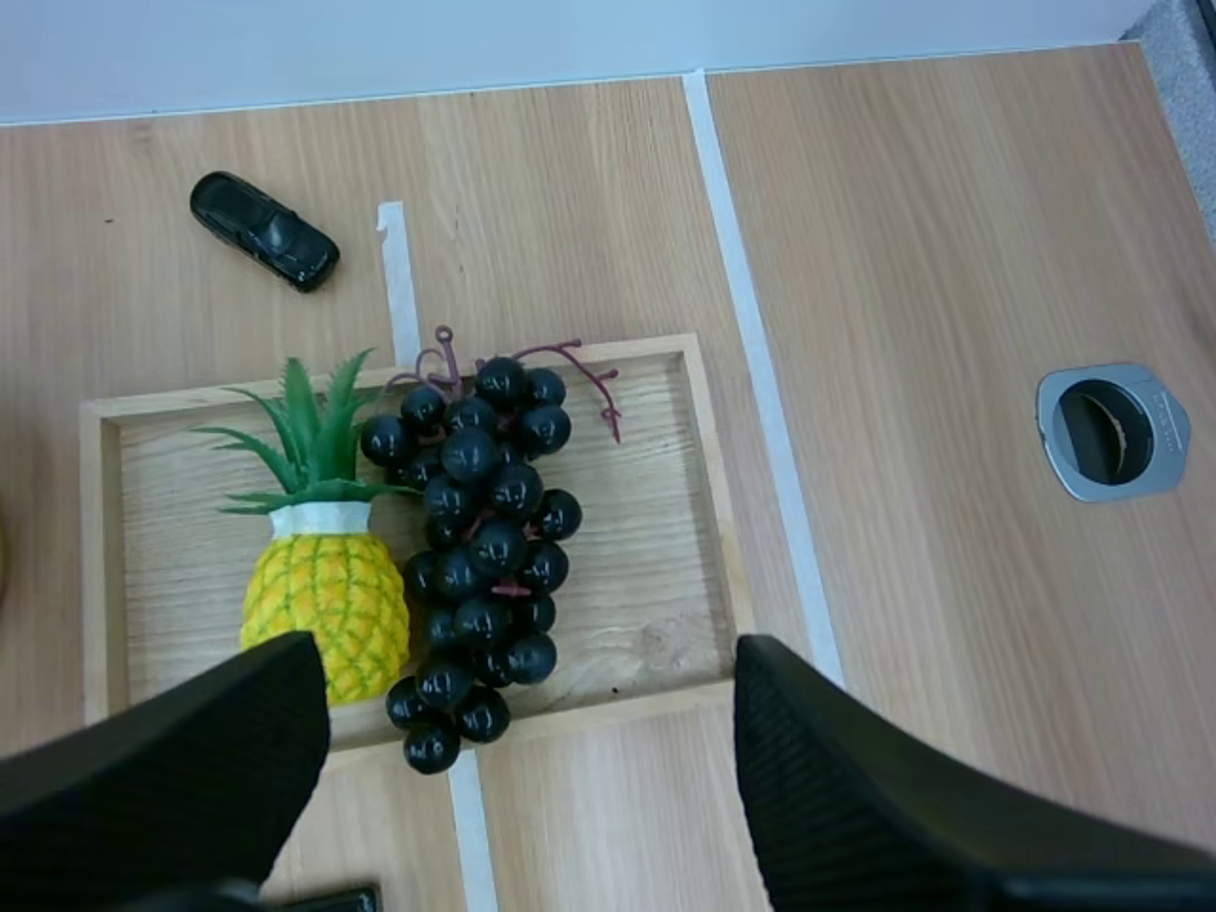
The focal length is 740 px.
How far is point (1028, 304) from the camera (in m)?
0.38
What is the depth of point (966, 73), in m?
0.41
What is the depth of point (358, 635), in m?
0.26
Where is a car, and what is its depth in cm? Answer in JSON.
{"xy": [265, 230], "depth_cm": 32.7}
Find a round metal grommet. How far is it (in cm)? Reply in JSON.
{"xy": [1114, 428], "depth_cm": 37.4}
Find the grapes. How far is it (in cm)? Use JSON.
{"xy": [474, 551], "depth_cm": 26.8}
